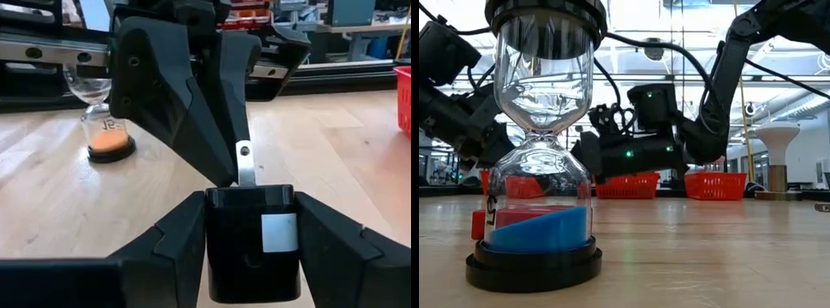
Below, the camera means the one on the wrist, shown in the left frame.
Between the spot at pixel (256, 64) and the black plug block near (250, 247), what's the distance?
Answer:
5.2 inches
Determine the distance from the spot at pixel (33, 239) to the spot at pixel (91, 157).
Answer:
3.9 inches
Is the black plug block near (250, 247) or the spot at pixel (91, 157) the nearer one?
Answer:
the black plug block near (250, 247)
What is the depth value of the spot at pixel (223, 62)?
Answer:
5.7 inches
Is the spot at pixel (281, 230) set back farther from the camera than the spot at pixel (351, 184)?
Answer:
nope
